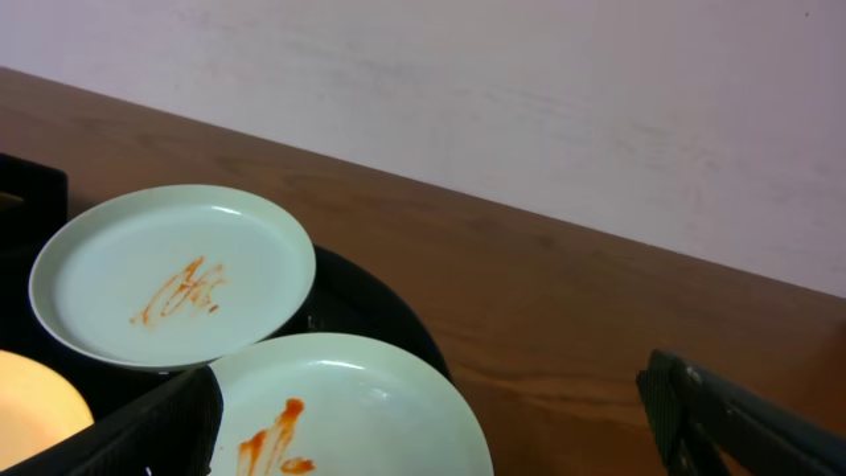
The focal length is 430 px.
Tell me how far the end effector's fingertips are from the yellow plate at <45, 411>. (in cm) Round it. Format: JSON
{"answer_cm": 24}
